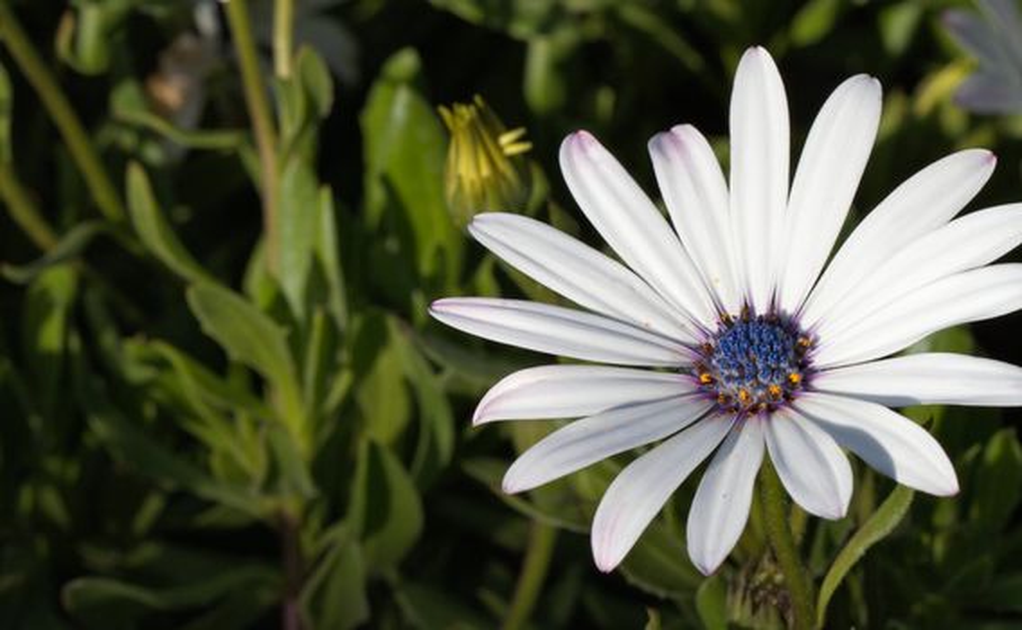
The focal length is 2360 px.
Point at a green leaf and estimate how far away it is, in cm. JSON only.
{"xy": [409, 168], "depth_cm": 32.5}
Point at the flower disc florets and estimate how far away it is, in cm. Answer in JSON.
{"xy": [754, 362], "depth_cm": 25.7}
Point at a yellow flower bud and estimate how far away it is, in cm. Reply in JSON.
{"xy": [483, 162], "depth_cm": 27.7}
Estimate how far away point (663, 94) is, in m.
0.39
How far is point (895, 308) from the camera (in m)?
0.25
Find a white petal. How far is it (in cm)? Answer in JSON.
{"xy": [758, 171], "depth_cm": 25.6}
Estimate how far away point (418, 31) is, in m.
0.39
